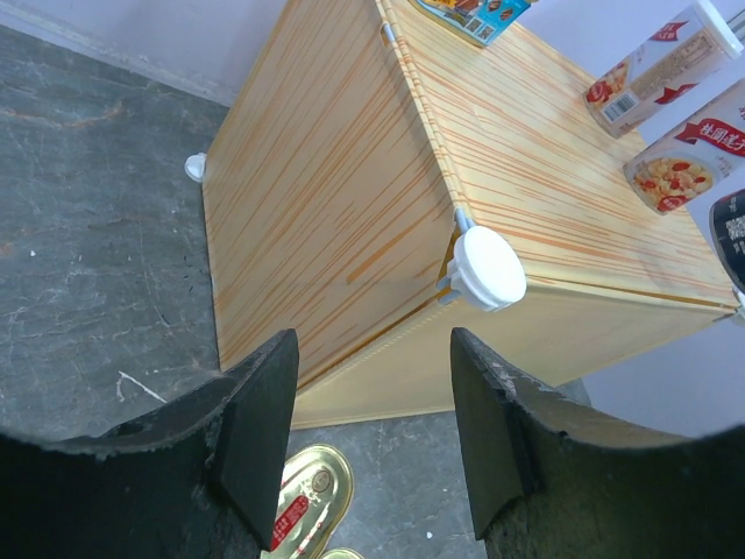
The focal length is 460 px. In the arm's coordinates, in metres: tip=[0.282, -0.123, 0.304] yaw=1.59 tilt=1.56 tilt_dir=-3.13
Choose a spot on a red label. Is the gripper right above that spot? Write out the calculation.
Red label: at (291, 517)
Spot straight below the gripper: (143, 507)
Gap right in the picture ~ 0.104 m
Gap up in the picture ~ -0.001 m
Picture right, in the arm's axes = (cos(yaw), sin(yaw)) = (cos(1.59), sin(1.59)) = (-0.019, 1.000)
Picture up, in the arm's axes = (-sin(yaw), cos(yaw)) = (-1.000, -0.019)
Move = gap right * picture right + gap up * picture up = 0.104 * (-0.019, 1.000) + (-0.001) * (-1.000, -0.019) = (-0.001, 0.104) m
New position = tip + move = (0.282, -0.123) + (-0.001, 0.104) = (0.281, -0.019) m
Length of the move = sqrt((-0.001)**2 + 0.104**2) = 0.104 m
Lined up (within 0.02 m)? 0.104 >= 0.02, so no
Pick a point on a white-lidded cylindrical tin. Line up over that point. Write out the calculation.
White-lidded cylindrical tin: at (692, 47)
Spot straight below the gripper: (143, 507)
Gap right in the picture ~ 0.266 m
Gap up in the picture ~ 0.337 m
Picture right, in the arm's axes = (cos(yaw), sin(yaw)) = (cos(1.59), sin(1.59)) = (-0.019, 1.000)
Picture up, in the arm's axes = (-sin(yaw), cos(yaw)) = (-1.000, -0.019)
Move = gap right * picture right + gap up * picture up = 0.266 * (-0.019, 1.000) + 0.337 * (-1.000, -0.019) = (-0.342, 0.260) m
New position = tip + move = (0.282, -0.123) + (-0.342, 0.260) = (-0.060, 0.137) m
Length of the move = sqrt((-0.342)**2 + 0.260**2) = 0.430 m
Lined up to begin with (within 0.02 m)? 0.430 >= 0.02, so no
